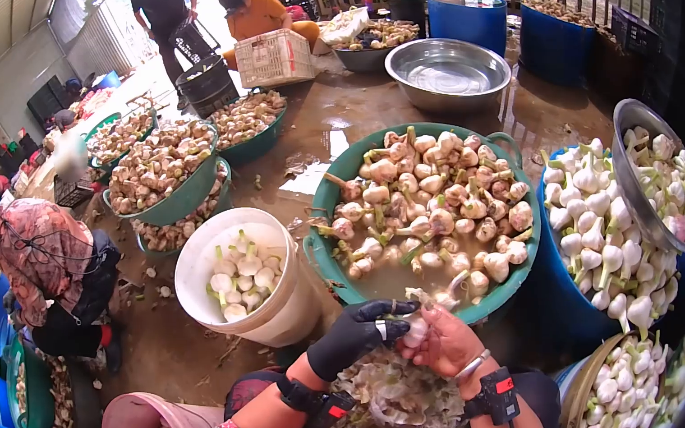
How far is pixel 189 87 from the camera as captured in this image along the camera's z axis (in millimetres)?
1331

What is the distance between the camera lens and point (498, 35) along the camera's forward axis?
1296mm

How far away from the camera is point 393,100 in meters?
1.45

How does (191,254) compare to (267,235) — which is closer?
(191,254)

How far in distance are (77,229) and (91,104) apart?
6.74 m

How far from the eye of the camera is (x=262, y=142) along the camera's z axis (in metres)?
1.33

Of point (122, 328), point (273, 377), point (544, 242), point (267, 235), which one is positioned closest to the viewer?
point (273, 377)

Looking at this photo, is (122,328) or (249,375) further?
(122,328)

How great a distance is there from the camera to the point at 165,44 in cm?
162.9

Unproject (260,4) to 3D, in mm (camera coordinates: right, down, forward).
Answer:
(-508, -1370, 1372)

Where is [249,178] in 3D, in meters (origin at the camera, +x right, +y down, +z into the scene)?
(-0.427, -0.160, 1.218)

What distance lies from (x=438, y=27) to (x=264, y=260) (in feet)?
5.75

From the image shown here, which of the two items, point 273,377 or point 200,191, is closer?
point 273,377

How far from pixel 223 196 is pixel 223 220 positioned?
13.91 inches

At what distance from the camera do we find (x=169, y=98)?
7.278ft

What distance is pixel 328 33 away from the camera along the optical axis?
1593mm

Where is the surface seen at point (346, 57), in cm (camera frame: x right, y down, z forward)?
(4.7, -105.3, 166.1)

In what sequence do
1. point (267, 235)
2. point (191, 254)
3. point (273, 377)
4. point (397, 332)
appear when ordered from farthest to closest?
point (267, 235) → point (191, 254) → point (273, 377) → point (397, 332)

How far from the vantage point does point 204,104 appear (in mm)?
1437

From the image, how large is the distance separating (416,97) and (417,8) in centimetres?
122.4

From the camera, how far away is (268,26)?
59.38 inches

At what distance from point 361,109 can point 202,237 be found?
1.20 m

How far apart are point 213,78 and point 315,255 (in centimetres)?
137.8
